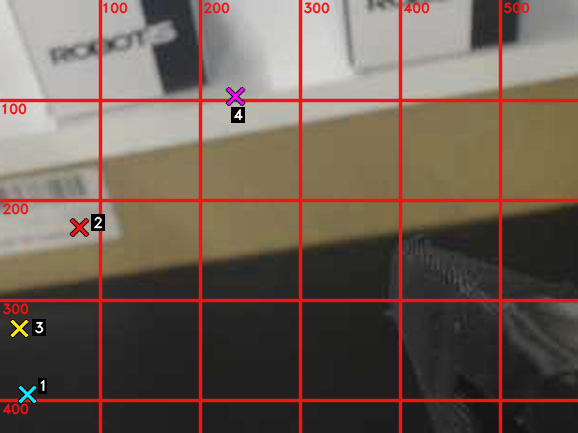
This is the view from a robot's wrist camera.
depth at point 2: 43.3cm
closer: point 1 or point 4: point 4
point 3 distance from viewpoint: 45.0cm
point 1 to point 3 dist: 2.9cm
